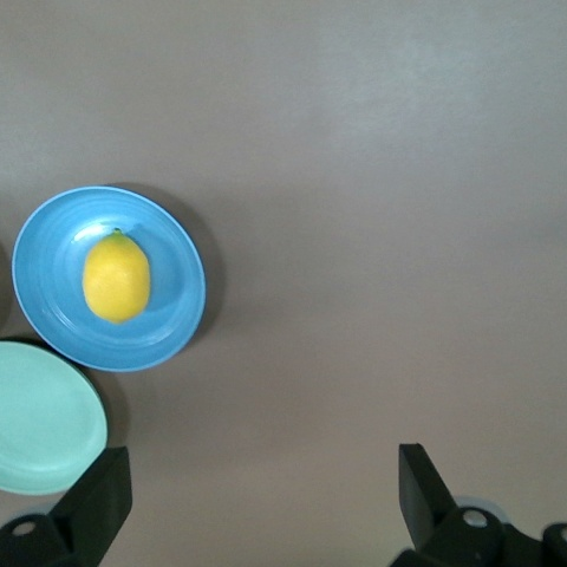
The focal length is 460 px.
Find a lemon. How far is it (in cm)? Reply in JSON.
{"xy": [116, 277], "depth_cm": 42.6}
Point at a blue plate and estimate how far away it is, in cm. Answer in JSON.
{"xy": [49, 279], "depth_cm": 47.6}
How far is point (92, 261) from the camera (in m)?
0.430
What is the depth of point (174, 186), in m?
0.461
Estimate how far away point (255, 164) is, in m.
0.454
